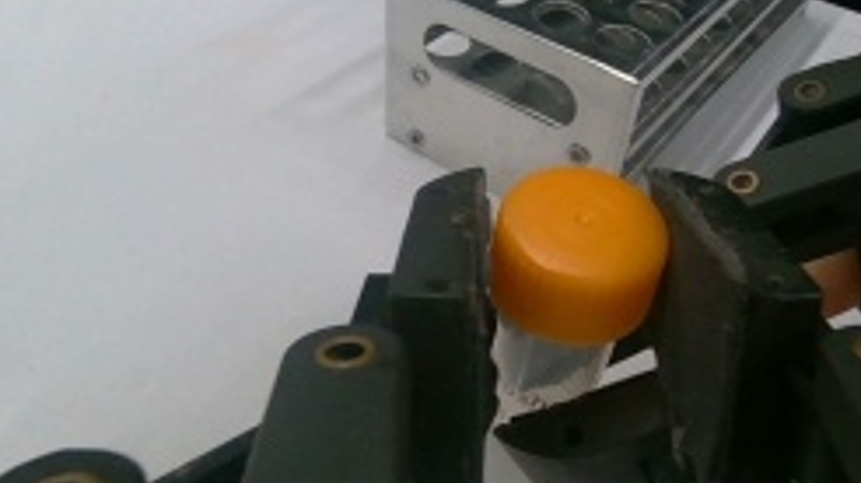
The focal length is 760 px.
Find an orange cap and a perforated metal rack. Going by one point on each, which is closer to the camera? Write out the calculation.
Orange cap: pixel (579, 250), depth: about 9.3 cm
Perforated metal rack: pixel (579, 19), depth: about 26.0 cm
Depths: 9.3 < 26.0
Closer: orange cap
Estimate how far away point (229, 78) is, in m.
0.339
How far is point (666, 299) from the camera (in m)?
0.097
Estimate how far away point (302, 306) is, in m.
0.252
